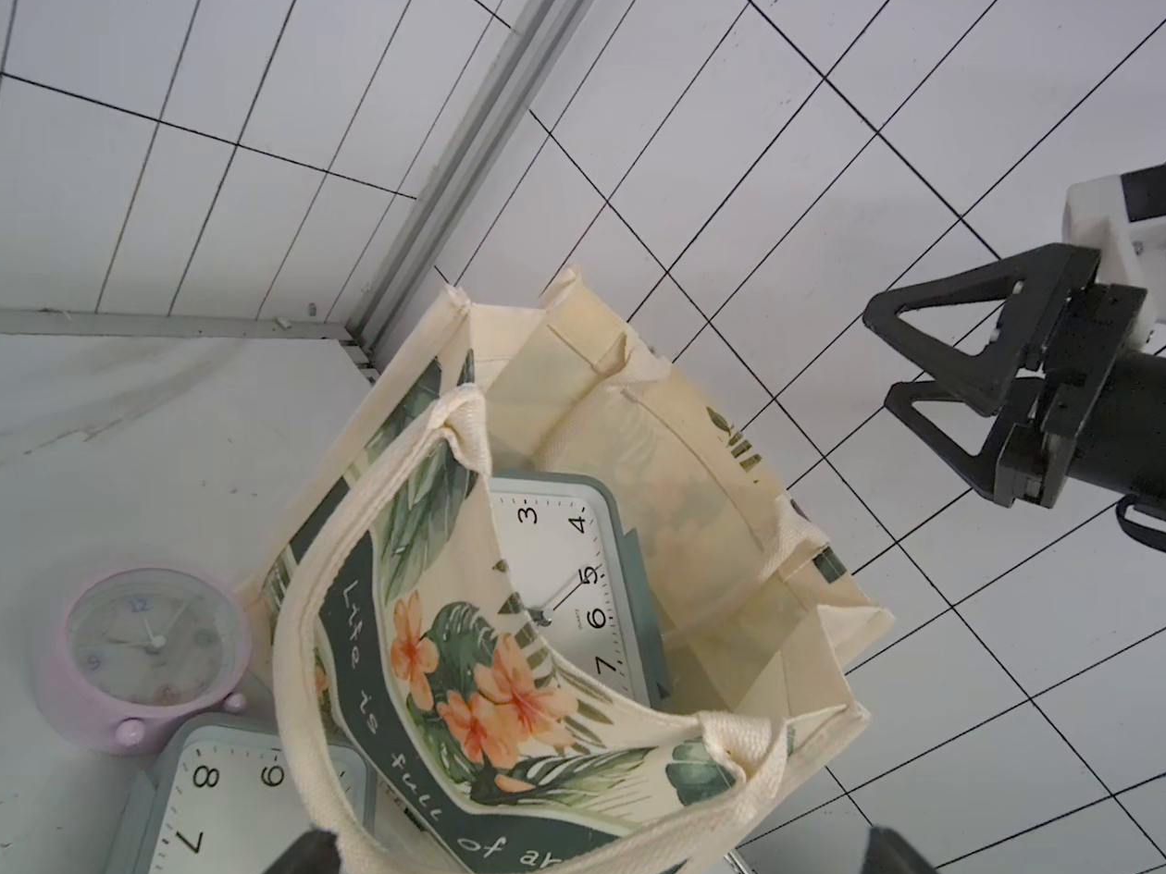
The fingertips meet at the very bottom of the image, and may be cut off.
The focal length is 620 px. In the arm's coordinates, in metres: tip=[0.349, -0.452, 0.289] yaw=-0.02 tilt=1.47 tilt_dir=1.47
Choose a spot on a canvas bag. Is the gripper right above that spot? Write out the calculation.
Canvas bag: pixel (575, 799)
Going straight down, the gripper lands: below the picture
Offset right in the picture ~ 0.065 m
Offset up in the picture ~ 0.075 m
Picture right, in the arm's axes = (cos(yaw), sin(yaw)) = (cos(-0.02), sin(-0.02)) = (1.000, -0.020)
Picture up, in the arm's axes = (-sin(yaw), cos(yaw)) = (0.020, 1.000)
Move = offset right * picture right + offset up * picture up = 0.065 * (1.000, -0.020) + 0.075 * (0.020, 1.000) = (0.067, 0.074) m
Target = tip + move = (0.349, -0.452) + (0.067, 0.074) = (0.416, -0.378) m
Distance to move = sqrt(0.067**2 + 0.074**2) = 0.100 m
Lined up (within 0.02 m)? 0.100 >= 0.02, so no
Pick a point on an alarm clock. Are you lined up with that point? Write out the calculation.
Alarm clock: pixel (149, 642)
Going straight down, the gripper lands: below the picture
Offset right in the picture ~ -0.084 m
Offset up in the picture ~ 0.162 m
Picture right, in the arm's axes = (cos(yaw), sin(yaw)) = (cos(-0.02), sin(-0.02)) = (1.000, -0.020)
Picture up, in the arm's axes = (-sin(yaw), cos(yaw)) = (0.020, 1.000)
Move = offset right * picture right + offset up * picture up = -0.084 * (1.000, -0.020) + 0.162 * (0.020, 1.000) = (-0.081, 0.164) m
Target = tip + move = (0.349, -0.452) + (-0.081, 0.164) = (0.268, -0.288) m
Distance to move = sqrt((-0.081)**2 + 0.164**2) = 0.183 m
Lined up (within 0.02 m)? 0.183 >= 0.02, so no
